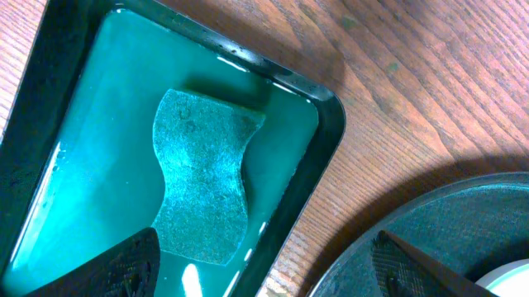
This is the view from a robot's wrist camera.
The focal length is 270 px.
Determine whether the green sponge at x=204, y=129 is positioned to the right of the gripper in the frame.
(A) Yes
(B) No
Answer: (B)
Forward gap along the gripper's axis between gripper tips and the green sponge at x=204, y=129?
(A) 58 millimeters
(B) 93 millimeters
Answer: (B)
